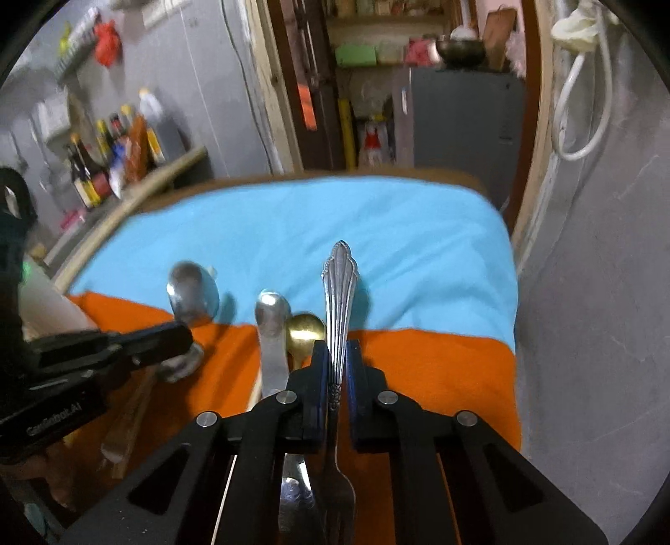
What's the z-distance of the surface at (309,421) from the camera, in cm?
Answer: The surface at (309,421) sits about 7.1 centimeters away.
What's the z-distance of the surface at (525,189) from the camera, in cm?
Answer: The surface at (525,189) sits about 57.4 centimeters away.
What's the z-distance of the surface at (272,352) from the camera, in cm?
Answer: The surface at (272,352) sits about 14.2 centimeters away.
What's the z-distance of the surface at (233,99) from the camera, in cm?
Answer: The surface at (233,99) sits about 50.2 centimeters away.
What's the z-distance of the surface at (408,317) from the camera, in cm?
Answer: The surface at (408,317) sits about 15.4 centimeters away.
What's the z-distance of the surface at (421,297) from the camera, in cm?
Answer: The surface at (421,297) sits about 15.8 centimeters away.
